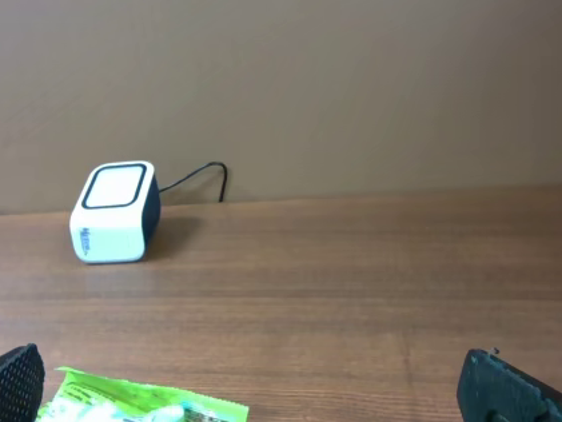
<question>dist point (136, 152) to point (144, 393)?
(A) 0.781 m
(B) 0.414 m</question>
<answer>B</answer>
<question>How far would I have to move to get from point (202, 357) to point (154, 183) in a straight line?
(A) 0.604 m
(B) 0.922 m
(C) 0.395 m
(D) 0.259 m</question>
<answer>D</answer>
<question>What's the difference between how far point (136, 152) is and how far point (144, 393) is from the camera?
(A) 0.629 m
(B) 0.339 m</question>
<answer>B</answer>
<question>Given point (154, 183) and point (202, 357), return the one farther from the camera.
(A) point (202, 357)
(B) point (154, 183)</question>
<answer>B</answer>
